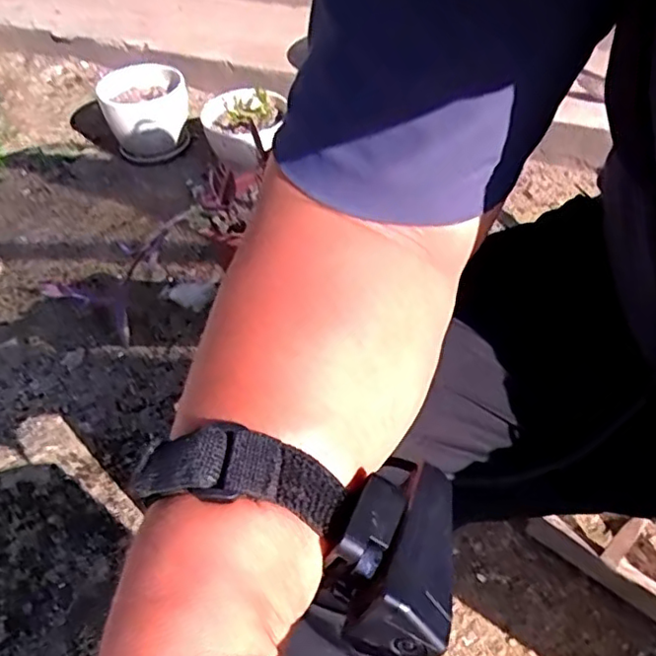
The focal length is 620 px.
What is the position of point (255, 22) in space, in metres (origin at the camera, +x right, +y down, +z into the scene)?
(-0.145, -0.601, 1.307)

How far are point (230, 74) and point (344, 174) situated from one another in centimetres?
115.1

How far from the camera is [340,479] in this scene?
214mm

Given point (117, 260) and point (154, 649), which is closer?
point (154, 649)

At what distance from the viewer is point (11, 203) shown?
118.6 cm

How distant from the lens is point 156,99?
1189mm

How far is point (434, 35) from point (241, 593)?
174mm

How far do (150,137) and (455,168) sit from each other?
1.065 metres

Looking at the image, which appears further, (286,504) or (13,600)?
(13,600)

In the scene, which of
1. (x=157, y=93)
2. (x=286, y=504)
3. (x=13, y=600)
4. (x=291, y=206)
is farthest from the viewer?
(x=157, y=93)

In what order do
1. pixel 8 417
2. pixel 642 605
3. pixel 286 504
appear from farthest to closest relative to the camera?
pixel 8 417
pixel 642 605
pixel 286 504

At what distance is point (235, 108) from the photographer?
1.148 m

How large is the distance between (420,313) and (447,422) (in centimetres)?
8.3

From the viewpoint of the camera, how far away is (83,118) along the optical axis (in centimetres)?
131.2

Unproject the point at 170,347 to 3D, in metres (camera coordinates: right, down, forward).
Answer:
(-0.244, 0.033, 0.950)

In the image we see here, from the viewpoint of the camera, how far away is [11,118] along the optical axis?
1380mm

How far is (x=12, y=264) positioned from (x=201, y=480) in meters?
1.041

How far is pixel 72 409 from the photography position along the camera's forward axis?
88.8cm

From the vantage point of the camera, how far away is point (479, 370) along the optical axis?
313mm

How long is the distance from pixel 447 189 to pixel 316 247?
5.3cm

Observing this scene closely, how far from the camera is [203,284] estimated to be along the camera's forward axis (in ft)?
3.305

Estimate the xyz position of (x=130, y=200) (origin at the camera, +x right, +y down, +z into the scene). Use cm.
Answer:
(-36.7, -23.0, 117.3)

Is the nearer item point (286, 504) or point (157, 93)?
point (286, 504)
